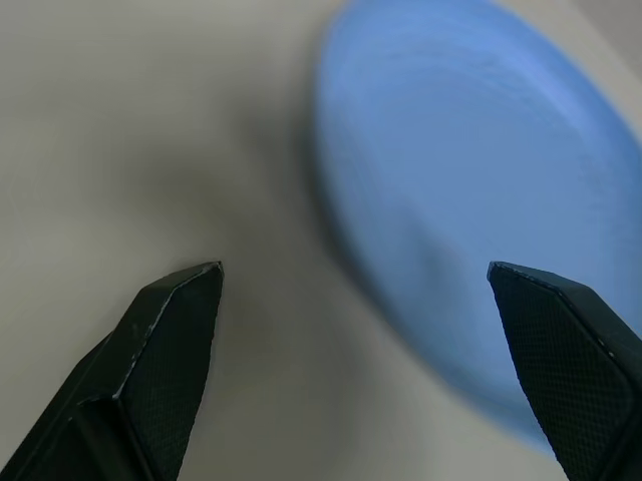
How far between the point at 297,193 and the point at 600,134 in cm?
18.5

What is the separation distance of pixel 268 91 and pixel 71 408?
98 millimetres

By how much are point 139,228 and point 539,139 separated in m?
0.188

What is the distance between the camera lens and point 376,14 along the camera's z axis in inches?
6.32

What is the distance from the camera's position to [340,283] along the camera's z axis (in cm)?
11.3

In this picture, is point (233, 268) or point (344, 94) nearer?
point (233, 268)

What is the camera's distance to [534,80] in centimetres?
20.6

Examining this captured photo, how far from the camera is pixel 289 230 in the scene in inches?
4.42

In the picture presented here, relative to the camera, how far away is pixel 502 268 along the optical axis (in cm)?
9.6

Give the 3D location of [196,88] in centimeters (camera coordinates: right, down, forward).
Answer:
(-3.6, -4.4, 11.2)

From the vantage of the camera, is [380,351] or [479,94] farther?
[479,94]

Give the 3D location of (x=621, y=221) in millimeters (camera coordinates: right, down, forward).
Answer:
(147, -10, 192)

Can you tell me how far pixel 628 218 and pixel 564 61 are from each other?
9.0cm

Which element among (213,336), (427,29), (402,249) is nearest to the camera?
(213,336)

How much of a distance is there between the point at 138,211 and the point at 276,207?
3.6 centimetres

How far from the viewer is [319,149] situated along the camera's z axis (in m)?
0.124

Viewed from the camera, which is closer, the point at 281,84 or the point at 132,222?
the point at 132,222

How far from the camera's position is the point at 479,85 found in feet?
0.612

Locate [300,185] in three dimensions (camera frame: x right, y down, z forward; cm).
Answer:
(-0.6, -1.7, 11.8)

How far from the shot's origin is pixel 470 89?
182 mm

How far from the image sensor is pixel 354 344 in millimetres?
106

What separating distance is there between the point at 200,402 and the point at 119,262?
0.038 metres

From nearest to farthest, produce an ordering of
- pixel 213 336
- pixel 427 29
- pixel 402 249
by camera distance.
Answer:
pixel 213 336, pixel 402 249, pixel 427 29
